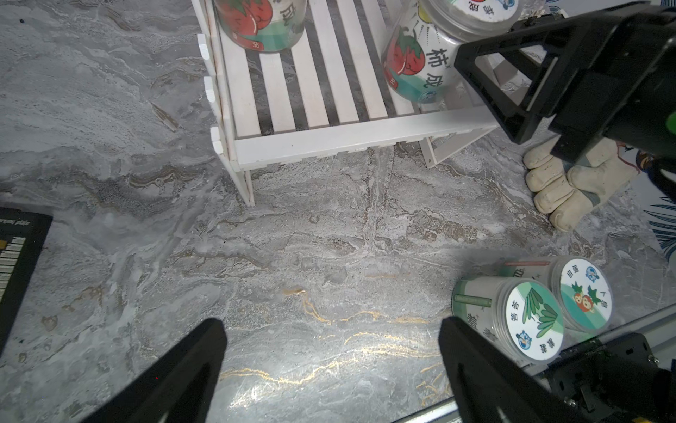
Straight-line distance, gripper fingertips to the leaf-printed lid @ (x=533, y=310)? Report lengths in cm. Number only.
29.4
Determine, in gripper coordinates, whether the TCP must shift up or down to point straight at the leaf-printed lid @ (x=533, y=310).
down
